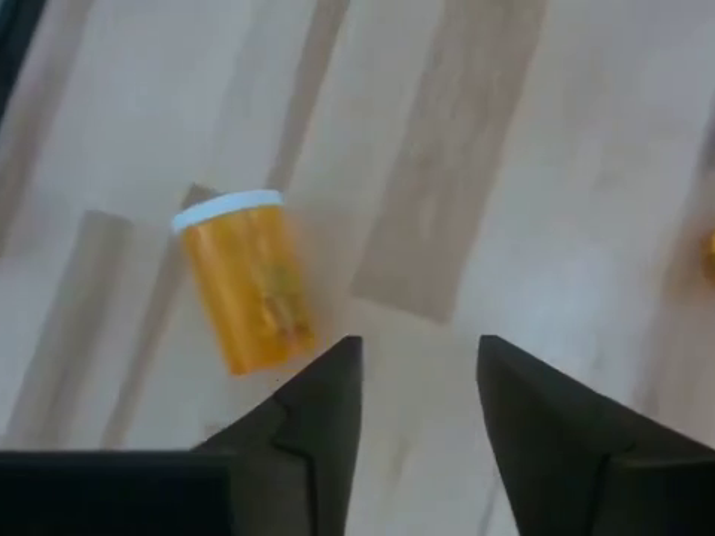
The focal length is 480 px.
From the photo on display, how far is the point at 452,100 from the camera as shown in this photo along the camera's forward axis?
224 mm

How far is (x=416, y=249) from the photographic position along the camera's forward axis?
0.220 m

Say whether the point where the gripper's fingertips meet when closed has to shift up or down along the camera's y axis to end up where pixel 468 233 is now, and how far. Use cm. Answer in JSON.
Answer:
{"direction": "up", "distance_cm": 3.5}

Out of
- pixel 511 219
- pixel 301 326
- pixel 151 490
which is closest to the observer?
pixel 151 490

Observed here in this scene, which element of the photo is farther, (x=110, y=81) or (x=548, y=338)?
(x=110, y=81)

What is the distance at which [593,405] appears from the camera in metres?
0.069

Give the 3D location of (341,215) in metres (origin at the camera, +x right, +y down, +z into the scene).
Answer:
(-0.007, -0.024, 0.223)

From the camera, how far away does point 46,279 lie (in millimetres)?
230

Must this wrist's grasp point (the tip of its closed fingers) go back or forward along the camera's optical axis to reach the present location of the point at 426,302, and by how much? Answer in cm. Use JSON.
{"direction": "forward", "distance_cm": 10.9}

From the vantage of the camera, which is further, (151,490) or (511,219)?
(511,219)

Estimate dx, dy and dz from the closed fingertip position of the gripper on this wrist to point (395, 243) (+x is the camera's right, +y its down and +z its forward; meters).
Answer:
(0.003, -0.030, 0.112)

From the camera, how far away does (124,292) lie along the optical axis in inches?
8.92

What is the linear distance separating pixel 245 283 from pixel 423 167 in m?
0.097

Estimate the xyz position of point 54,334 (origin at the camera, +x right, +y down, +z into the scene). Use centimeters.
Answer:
(-14.0, 3.1, 22.7)

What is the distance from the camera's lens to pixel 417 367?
0.215 meters

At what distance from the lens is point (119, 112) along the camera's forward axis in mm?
234

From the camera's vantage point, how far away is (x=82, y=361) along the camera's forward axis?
22.5 centimetres

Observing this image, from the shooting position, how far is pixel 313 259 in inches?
8.75

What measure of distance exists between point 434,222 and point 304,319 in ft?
0.241

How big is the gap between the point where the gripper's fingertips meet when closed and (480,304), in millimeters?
115

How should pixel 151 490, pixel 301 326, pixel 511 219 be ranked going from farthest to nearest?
pixel 511 219
pixel 301 326
pixel 151 490

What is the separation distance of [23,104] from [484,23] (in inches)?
8.86

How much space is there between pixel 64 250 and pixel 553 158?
0.232m

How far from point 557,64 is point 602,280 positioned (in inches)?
4.05

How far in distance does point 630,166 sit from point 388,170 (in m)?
0.112

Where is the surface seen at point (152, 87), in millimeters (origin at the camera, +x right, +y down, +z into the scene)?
(-98, -87, 234)
